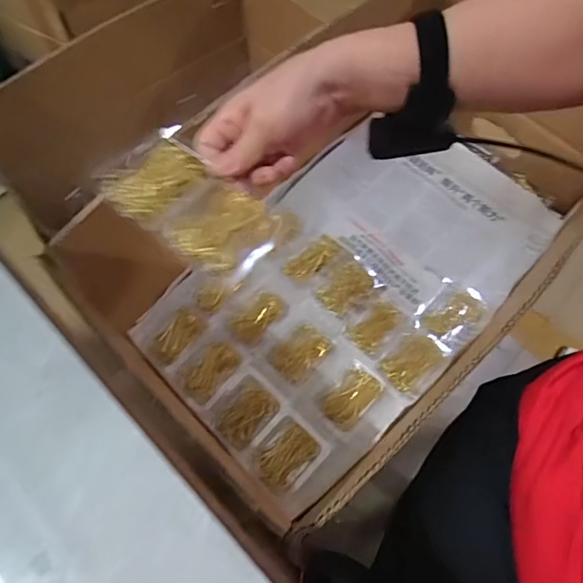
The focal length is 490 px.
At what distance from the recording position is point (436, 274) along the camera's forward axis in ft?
2.223

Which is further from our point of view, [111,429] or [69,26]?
[69,26]

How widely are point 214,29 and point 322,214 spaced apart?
0.618 meters

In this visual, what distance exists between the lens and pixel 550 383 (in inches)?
16.85

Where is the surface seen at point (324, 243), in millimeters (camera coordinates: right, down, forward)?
(47, -68, 683)

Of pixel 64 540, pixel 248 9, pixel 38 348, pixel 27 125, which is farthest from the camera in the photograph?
pixel 248 9

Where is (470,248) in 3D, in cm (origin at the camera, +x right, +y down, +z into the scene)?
(25.7, -6.2, 69.5)

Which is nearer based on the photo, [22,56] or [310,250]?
[310,250]

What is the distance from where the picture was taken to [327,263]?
669 mm

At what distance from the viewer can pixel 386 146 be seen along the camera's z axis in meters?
0.420

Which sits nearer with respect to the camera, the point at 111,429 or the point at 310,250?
the point at 111,429

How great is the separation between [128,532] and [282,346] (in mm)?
371

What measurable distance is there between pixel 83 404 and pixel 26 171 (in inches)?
30.15

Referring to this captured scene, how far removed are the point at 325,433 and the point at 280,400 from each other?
0.220 feet

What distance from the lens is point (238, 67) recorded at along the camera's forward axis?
1.147 metres

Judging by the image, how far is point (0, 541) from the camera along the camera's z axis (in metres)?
0.264

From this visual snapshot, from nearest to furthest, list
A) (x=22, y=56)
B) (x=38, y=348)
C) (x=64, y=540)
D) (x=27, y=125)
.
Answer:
(x=64, y=540)
(x=38, y=348)
(x=27, y=125)
(x=22, y=56)

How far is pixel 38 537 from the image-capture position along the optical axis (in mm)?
264

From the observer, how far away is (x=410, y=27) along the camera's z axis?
346 millimetres

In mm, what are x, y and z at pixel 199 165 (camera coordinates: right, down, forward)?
(-74, -100, 386)

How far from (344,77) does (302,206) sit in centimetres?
35.0

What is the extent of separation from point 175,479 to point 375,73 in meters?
0.306

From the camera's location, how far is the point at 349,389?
0.592 meters
